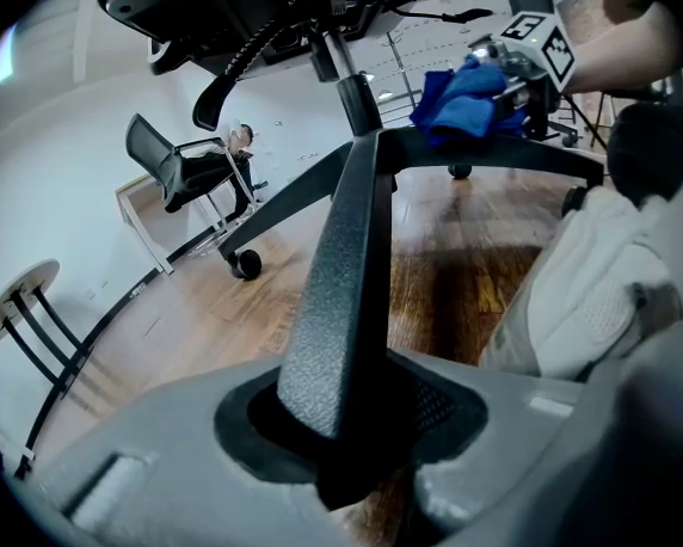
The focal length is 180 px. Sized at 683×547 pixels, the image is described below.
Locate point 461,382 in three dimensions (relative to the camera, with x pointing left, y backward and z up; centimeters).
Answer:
(-5.2, -6.4, -4.9)

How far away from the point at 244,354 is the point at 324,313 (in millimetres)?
189

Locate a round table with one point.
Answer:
[24,311]

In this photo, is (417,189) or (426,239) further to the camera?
(417,189)

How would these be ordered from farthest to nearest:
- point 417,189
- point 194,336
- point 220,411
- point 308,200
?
point 417,189, point 194,336, point 308,200, point 220,411

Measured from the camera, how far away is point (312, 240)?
428 millimetres

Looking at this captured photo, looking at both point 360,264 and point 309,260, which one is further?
point 309,260

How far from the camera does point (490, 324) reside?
12.7 centimetres

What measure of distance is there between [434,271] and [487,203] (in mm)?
224

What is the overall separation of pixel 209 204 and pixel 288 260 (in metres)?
2.47

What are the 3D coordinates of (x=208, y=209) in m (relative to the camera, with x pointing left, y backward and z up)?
(1.760, -2.028, 0.821)

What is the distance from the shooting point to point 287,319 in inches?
9.28

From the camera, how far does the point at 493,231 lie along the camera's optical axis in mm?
211

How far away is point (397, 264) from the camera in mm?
240

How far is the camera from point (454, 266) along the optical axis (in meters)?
0.20

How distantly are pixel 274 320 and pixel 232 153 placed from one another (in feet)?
4.58

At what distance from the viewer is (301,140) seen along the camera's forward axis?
116.07 inches

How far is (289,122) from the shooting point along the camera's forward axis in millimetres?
2688
